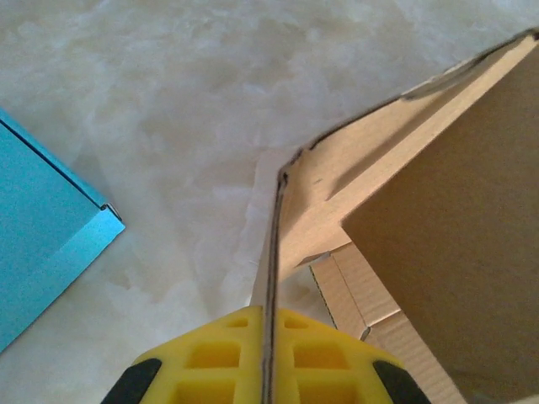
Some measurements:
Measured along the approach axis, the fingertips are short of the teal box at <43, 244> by 65mm.
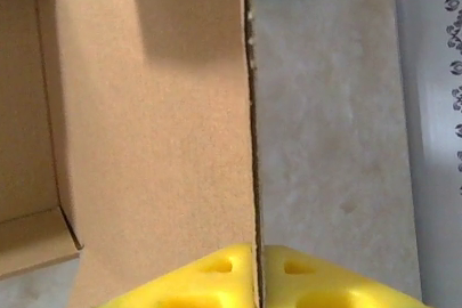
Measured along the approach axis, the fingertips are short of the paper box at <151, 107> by 70mm.
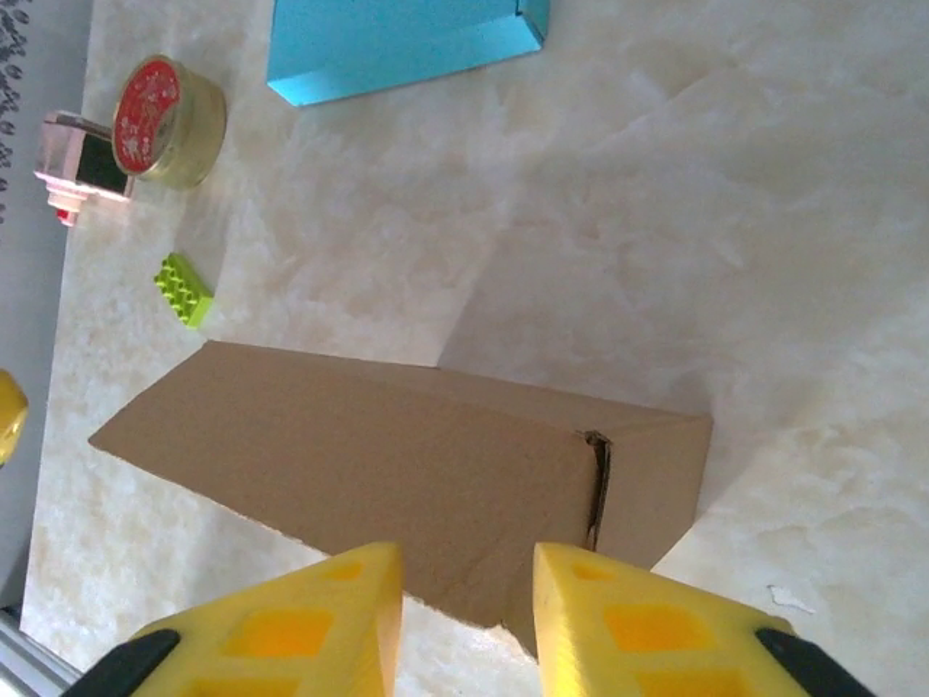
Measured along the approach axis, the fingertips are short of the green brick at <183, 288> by 360mm.
